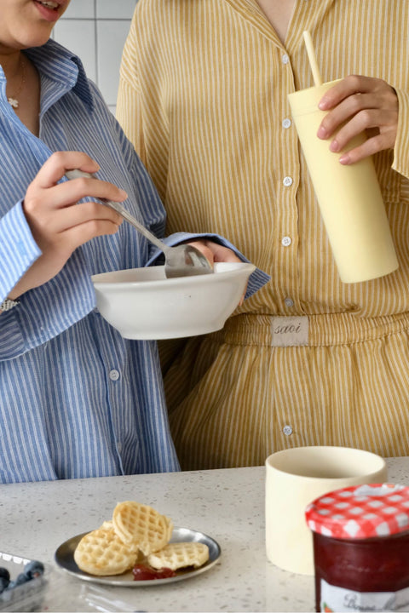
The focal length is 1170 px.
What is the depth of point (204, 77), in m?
1.701
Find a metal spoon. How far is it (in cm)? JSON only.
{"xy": [173, 254], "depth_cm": 139.0}
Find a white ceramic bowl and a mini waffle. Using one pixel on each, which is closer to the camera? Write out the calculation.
White ceramic bowl: at (169, 300), depth ≈ 125.2 cm
Mini waffle: at (103, 553), depth ≈ 108.8 cm
Comparison: 108.8 < 125.2
Closer: mini waffle
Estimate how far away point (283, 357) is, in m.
1.681
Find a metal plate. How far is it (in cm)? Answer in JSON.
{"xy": [128, 577], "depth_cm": 108.7}
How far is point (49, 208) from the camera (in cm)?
126.6
